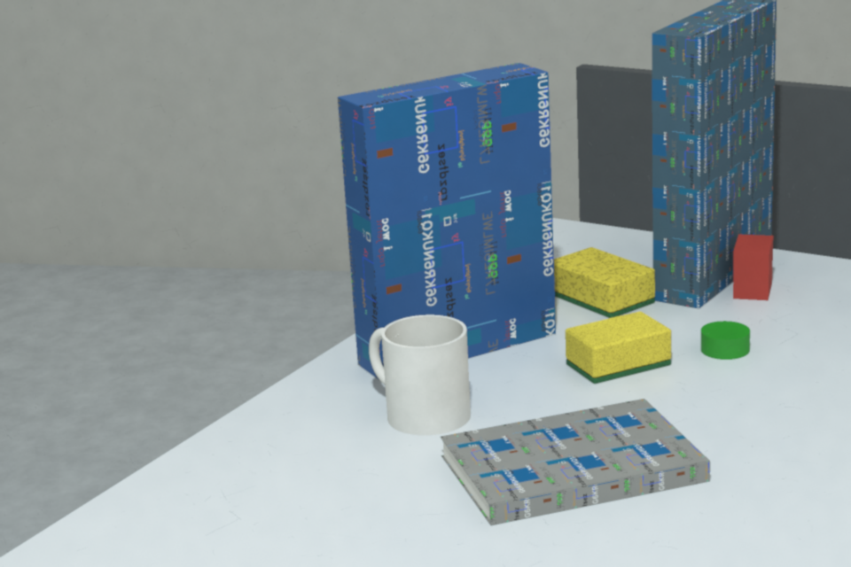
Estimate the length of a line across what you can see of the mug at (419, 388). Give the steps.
True size: about 11.7 cm
Edges: (416, 316), (422, 434)
Size in the image = sqrt((422 - 416)^2 + (434 - 316)^2) = 118 px
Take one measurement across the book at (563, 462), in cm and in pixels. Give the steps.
True size: about 20.6 cm
Edges: (460, 482), (687, 439)
Size in the image = sqrt((687 - 460)^2 + (482 - 439)^2) = 231 px
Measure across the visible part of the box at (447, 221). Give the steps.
True size: about 21.7 cm
Edges: (347, 229), (551, 213)
Size in the image = sqrt((551 - 347)^2 + (229 - 213)^2) = 205 px
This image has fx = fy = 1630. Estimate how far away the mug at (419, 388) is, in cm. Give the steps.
Distance = focal length * true size / size in the image = 1630 * 11.7 / 118 = 161.6 cm
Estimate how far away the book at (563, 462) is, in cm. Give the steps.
Distance = focal length * true size / size in the image = 1630 * 20.6 / 231 = 145.4 cm
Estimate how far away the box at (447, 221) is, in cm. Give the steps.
Distance = focal length * true size / size in the image = 1630 * 21.7 / 205 = 172.5 cm
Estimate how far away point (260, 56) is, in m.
4.187
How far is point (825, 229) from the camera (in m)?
2.041
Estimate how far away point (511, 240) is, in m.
1.670
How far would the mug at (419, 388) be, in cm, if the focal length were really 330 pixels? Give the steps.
Distance = focal length * true size / size in the image = 330 * 11.7 / 118 = 32.7 cm
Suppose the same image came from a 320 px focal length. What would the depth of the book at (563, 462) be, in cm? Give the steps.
Distance = focal length * true size / size in the image = 320 * 20.6 / 231 = 28.5 cm
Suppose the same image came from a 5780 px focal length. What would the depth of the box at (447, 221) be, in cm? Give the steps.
Distance = focal length * true size / size in the image = 5780 * 21.7 / 205 = 611.8 cm
